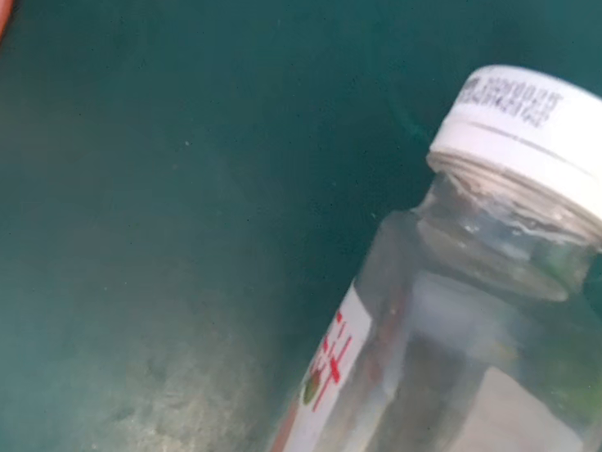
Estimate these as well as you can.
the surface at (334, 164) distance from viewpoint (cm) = 14.0
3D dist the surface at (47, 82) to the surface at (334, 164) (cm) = 7.2
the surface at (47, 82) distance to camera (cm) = 14.5
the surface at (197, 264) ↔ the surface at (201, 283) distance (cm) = 0.5
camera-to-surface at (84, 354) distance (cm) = 14.9
